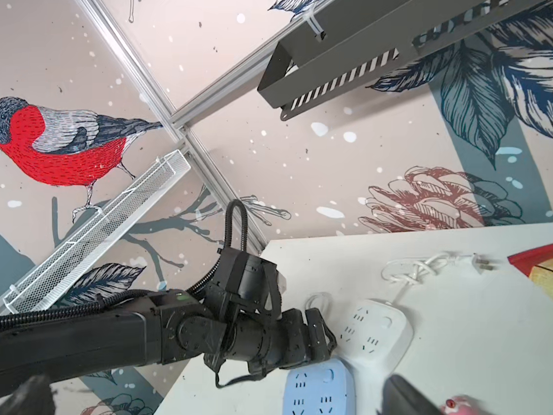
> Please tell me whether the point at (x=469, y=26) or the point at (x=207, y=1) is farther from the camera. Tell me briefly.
The point at (x=207, y=1), by depth.
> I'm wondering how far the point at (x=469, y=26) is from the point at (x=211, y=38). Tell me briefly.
~18.7 inches
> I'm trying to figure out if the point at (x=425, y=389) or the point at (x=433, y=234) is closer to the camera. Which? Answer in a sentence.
It looks like the point at (x=425, y=389) is nearer.
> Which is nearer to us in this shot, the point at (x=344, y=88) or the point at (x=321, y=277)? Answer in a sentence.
The point at (x=344, y=88) is nearer.
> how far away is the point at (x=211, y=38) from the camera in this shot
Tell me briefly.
26.2 inches from the camera.
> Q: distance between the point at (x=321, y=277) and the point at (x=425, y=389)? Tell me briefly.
Close to 11.4 inches.
